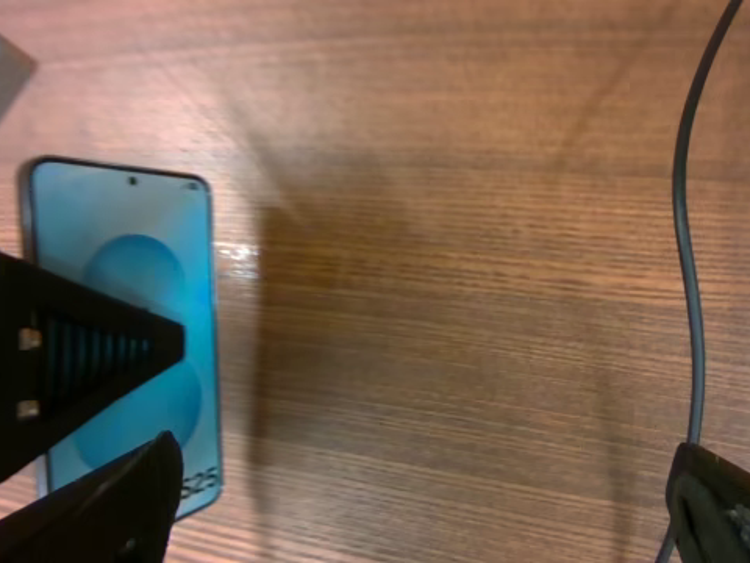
fingertip centering move for the phone	11.5 centimetres left and 1.4 centimetres up.
forward distance from the jaw tips along the gripper's axis to the phone	10.6 centimetres.
